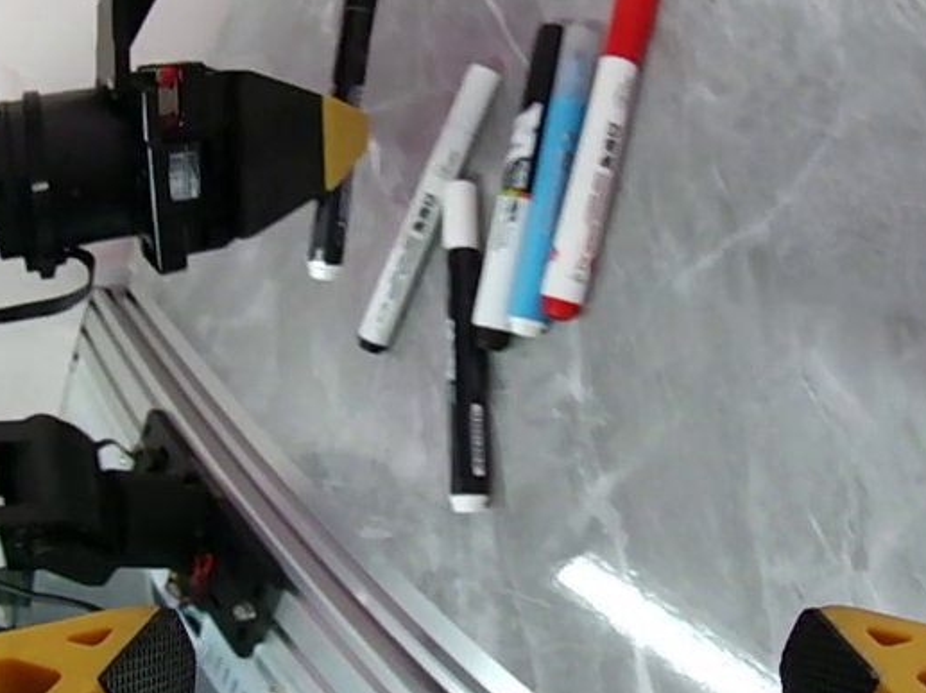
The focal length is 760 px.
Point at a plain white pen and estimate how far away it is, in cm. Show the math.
Position in the image: (430, 206)
Edge pixels: (370, 348), (486, 68)
Size in pixels = sqrt((486 - 370)^2 + (348 - 68)^2) = 303 px
Physical size: about 14.2 cm
Distance = focal length * physical size / size in pixels = 760 * 14.2 / 303 = 35.6 cm
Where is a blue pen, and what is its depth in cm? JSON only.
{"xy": [548, 183], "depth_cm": 30.6}
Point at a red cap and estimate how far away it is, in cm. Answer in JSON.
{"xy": [629, 17], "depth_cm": 29.4}
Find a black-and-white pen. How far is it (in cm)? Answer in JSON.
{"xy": [516, 154], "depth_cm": 31.9}
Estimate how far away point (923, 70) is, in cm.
22.2
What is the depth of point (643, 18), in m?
0.29
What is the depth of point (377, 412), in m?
0.36
